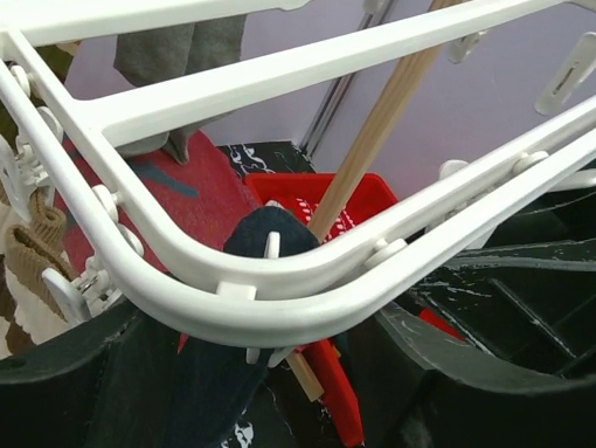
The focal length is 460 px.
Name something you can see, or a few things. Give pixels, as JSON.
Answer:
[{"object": "hanger", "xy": [247, 308]}]

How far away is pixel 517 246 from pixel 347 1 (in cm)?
72.2

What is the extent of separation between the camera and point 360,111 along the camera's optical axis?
91.0 cm

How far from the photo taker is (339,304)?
0.326 feet

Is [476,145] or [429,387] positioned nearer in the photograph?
[429,387]

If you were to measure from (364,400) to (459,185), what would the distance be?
6.8cm

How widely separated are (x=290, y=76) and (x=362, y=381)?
4.42 inches

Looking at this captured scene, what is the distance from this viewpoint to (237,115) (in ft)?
2.80

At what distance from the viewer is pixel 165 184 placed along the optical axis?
0.53m

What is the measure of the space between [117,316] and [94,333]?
1.1 cm

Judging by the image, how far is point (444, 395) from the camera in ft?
0.23

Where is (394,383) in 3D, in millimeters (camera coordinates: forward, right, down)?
(97, 20, 33)

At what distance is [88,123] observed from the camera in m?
0.13

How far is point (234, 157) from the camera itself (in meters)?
0.88

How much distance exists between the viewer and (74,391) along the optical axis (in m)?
0.06

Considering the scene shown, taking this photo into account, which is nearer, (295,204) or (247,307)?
(247,307)

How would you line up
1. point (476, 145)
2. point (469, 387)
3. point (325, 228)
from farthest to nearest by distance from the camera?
1. point (476, 145)
2. point (325, 228)
3. point (469, 387)

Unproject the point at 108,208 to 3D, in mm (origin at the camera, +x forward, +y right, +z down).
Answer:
(109, -46, -4)
